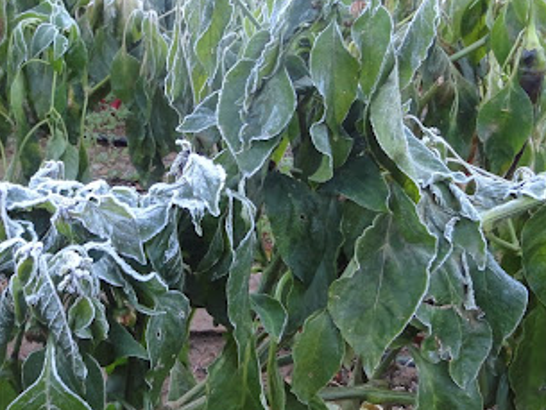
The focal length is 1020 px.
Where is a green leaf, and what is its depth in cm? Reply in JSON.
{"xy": [383, 280], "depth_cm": 68.9}
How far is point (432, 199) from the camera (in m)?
0.700
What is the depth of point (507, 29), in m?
0.896
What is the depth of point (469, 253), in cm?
70.8
